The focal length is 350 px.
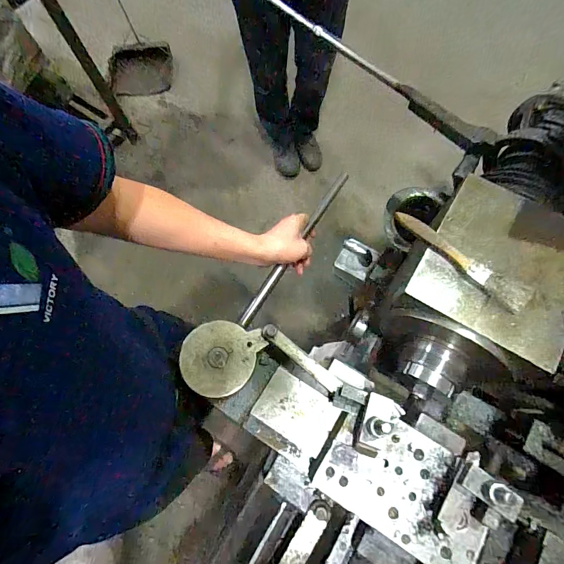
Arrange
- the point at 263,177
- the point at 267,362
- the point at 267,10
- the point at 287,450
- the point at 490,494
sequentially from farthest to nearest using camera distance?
the point at 263,177
the point at 267,10
the point at 267,362
the point at 287,450
the point at 490,494

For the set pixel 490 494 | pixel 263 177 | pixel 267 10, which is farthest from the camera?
pixel 263 177

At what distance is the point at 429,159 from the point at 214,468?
1650 millimetres

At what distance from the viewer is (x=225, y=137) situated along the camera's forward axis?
1.80 metres

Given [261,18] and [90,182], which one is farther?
[261,18]

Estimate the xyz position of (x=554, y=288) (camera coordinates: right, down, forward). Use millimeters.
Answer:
(275, 7, 354)

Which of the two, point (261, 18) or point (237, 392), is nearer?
point (237, 392)

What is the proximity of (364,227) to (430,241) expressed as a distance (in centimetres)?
111.5

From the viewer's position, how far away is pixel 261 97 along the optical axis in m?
1.59

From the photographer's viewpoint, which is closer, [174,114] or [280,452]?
[280,452]

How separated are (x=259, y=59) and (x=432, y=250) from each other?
4.397ft

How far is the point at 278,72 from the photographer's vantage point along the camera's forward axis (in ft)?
4.58

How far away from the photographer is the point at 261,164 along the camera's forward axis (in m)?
1.71

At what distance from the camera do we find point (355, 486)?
1.269 ft

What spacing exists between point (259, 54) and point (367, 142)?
671mm

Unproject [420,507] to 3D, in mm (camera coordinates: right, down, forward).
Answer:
(149, 243, 378)

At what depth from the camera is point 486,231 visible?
0.38 meters

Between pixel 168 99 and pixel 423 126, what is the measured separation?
1.31 metres

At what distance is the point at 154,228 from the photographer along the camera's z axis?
438mm

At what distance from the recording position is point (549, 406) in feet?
1.70

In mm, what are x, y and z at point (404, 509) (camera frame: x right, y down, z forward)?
(132, 245, 378)

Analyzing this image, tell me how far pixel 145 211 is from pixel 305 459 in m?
0.36

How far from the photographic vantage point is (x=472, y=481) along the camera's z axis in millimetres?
355
